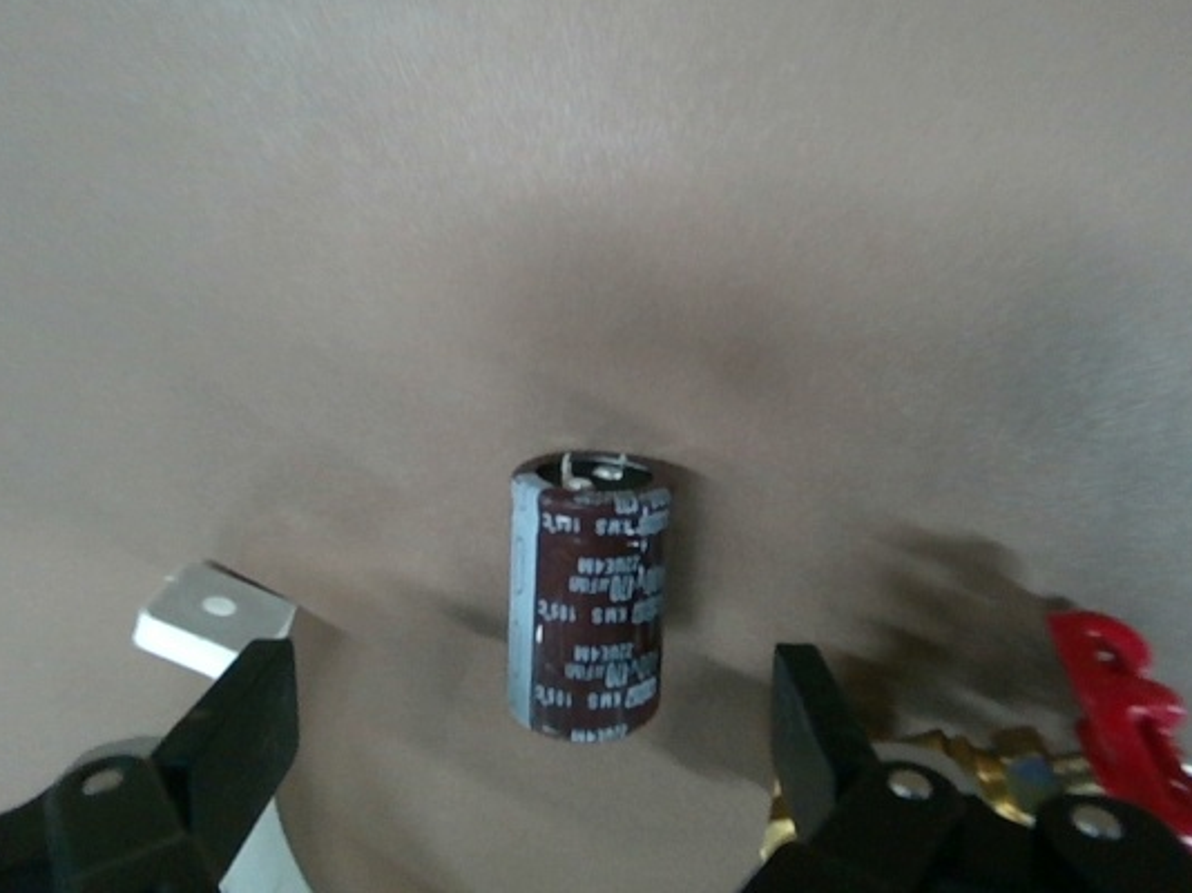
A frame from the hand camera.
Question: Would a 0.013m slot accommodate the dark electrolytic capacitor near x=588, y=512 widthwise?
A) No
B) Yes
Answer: A

